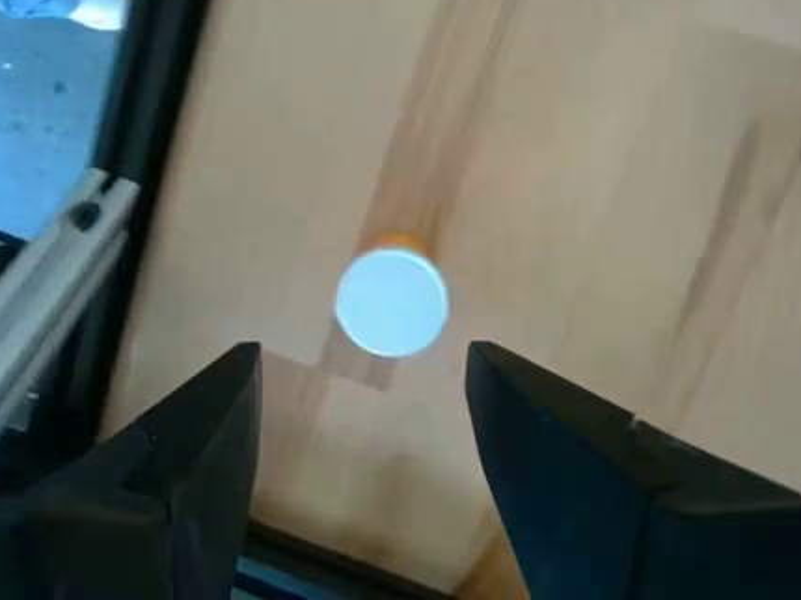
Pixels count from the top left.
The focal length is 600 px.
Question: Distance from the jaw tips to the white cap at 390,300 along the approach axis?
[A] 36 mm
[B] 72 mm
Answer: A

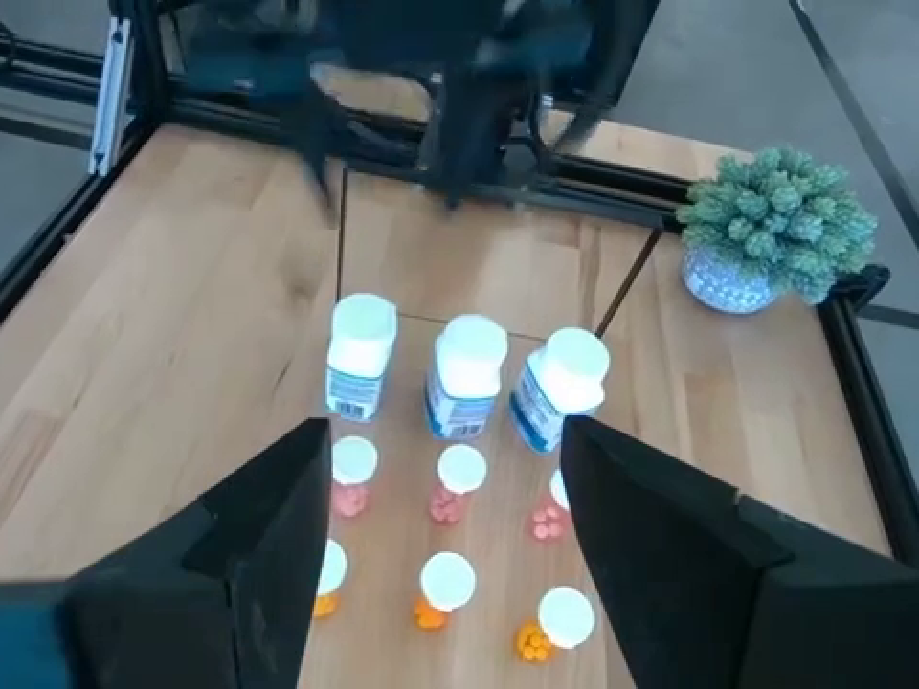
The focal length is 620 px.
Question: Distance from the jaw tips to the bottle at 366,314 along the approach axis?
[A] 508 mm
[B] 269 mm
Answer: B

